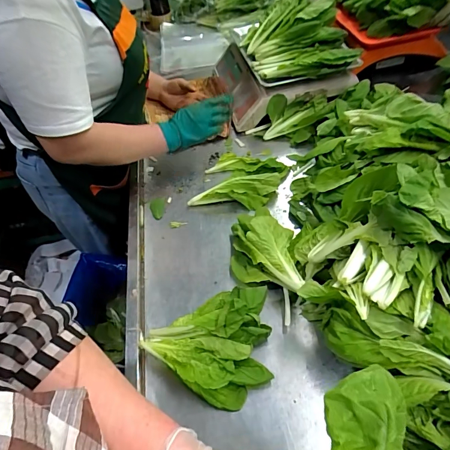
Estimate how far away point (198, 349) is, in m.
0.46
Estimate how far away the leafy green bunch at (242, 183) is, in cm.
75.3
